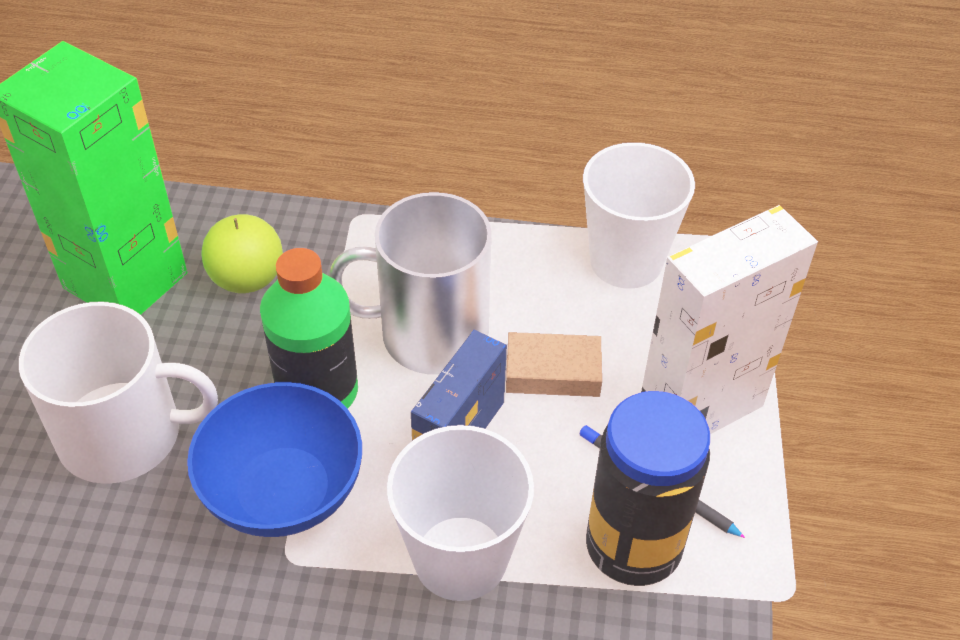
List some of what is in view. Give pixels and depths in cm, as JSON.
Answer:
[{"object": "bowl", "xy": [275, 459], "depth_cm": 86.8}, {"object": "bottle", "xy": [309, 327], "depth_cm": 81.7}]

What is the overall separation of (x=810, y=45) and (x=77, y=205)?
5.795 feet

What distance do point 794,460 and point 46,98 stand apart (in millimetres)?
1203

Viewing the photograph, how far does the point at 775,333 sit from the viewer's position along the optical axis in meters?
0.829

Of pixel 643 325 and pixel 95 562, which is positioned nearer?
pixel 95 562

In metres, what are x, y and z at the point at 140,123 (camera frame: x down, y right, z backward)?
(-0.139, -0.240, -0.855)

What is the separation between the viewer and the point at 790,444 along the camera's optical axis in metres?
1.718

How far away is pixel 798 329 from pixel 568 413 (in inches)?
41.06

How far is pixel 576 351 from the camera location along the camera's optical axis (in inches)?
35.93

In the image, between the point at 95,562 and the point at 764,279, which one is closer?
the point at 764,279

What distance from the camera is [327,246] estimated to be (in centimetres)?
100.7

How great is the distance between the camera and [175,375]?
822mm

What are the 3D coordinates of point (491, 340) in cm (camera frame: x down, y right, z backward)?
(1.4, 0.8, -85.3)

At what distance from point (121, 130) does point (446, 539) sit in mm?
363

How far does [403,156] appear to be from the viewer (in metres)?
2.090

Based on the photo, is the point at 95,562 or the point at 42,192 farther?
the point at 42,192

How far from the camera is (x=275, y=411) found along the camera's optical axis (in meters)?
0.868

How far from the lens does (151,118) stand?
84.44 inches
